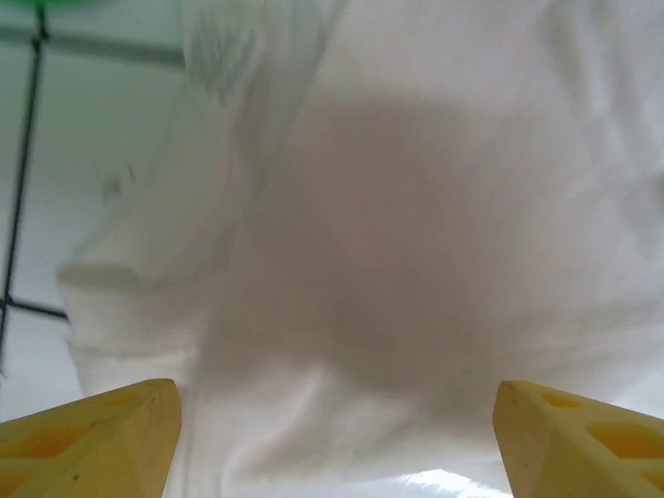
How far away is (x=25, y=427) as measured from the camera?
69 mm

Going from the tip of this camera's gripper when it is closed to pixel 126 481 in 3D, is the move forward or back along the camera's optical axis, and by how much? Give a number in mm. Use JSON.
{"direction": "back", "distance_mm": 22}

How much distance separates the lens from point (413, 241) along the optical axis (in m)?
0.136

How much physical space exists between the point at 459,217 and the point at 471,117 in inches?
1.27

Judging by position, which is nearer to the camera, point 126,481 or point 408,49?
point 126,481

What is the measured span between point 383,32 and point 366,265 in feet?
0.253

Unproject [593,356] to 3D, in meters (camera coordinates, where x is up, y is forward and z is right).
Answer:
(-0.033, 0.130, 0.084)

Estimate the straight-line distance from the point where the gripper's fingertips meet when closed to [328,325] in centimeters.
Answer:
4.8

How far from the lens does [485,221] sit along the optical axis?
0.435 ft

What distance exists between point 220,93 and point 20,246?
0.097 m

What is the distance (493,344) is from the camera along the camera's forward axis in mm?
134

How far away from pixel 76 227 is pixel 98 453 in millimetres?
113

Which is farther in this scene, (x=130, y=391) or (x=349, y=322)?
(x=349, y=322)

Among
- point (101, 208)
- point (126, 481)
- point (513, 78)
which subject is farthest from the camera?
point (101, 208)

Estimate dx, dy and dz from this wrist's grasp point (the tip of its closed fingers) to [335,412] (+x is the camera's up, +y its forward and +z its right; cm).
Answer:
(-2.1, 4.8, 0.1)

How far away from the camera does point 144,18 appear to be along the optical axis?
0.145 metres

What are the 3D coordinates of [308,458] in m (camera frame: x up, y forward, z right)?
(-0.073, 0.143, -0.008)

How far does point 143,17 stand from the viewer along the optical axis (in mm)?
145

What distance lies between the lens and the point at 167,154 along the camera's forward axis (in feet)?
0.478

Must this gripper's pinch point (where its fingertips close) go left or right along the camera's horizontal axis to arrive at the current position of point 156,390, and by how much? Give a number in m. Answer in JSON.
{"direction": "left", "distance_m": 0.037}

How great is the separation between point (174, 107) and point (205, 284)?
64 mm

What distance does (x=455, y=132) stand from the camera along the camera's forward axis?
13.3cm

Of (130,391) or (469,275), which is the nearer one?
(130,391)

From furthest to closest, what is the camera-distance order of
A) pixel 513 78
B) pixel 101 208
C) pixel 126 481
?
pixel 101 208 → pixel 513 78 → pixel 126 481

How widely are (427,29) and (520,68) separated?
0.105 ft

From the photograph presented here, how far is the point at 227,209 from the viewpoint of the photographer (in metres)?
0.144

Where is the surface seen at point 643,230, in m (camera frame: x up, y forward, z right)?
(0.006, 0.126, 0.098)
